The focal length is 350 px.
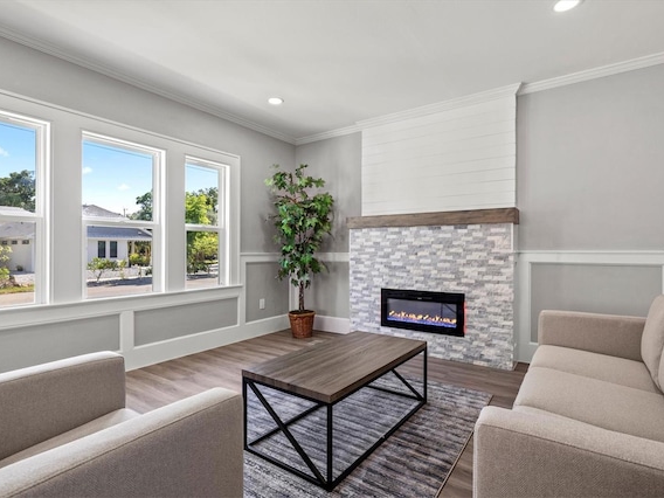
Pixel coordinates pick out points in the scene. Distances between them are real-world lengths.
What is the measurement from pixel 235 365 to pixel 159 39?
2.79 m

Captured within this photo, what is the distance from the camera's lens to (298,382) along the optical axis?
1788mm

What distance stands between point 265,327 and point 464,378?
99.2 inches

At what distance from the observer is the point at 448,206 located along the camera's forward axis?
3.74m

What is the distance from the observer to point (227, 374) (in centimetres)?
315

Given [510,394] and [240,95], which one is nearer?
[510,394]

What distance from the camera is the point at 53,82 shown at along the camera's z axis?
274 centimetres

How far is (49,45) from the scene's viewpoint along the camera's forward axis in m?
2.66

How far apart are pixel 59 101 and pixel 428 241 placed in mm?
3478

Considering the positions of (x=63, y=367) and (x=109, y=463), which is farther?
(x=63, y=367)

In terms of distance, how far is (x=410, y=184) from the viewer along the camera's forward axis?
13.1 feet

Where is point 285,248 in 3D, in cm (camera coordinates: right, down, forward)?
(-57, -1, 442)

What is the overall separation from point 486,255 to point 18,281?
154 inches

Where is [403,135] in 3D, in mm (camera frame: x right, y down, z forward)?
(814, -1289, 4018)

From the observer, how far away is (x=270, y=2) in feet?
7.31

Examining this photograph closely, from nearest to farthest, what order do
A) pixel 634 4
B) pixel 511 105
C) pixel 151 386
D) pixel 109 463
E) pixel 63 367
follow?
pixel 109 463 < pixel 63 367 < pixel 634 4 < pixel 151 386 < pixel 511 105

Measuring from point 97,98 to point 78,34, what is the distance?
0.56 metres

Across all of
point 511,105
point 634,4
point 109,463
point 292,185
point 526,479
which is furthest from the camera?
point 292,185

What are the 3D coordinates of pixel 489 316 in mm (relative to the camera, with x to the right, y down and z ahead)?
(1506, 644, 3403)

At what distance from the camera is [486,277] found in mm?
3415

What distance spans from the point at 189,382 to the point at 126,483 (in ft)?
7.36

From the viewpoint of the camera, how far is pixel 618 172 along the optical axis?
3020 millimetres
